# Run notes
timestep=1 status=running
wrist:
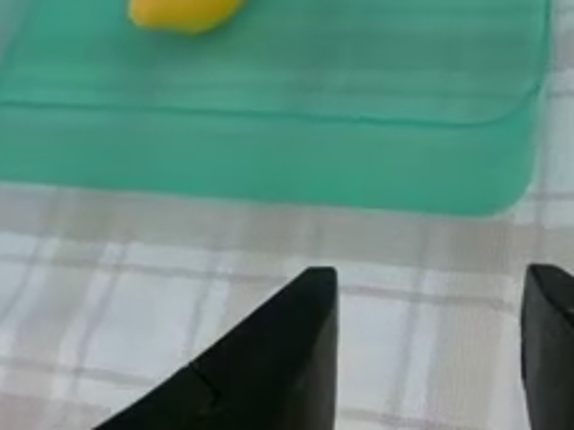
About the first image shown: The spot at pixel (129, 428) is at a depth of 67mm.
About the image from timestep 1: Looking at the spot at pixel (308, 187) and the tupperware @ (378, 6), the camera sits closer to the spot at pixel (308, 187).
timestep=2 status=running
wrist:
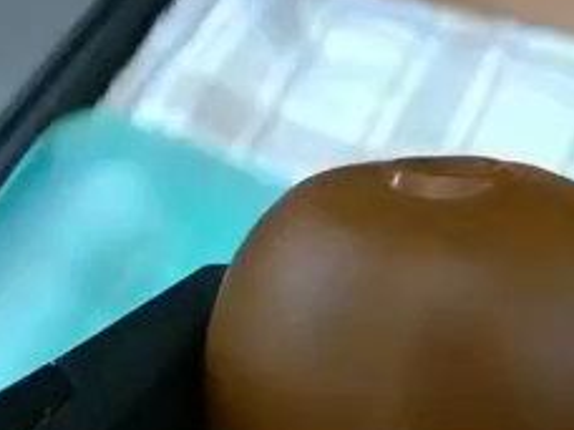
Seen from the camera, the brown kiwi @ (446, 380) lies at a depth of 68mm.
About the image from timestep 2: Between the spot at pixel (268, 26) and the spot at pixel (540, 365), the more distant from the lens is the spot at pixel (268, 26).
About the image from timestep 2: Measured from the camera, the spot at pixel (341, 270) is 72mm away.
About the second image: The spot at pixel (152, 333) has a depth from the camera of 85mm.
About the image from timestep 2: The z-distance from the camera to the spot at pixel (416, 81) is 313mm.
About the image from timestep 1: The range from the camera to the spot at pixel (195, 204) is 302mm.
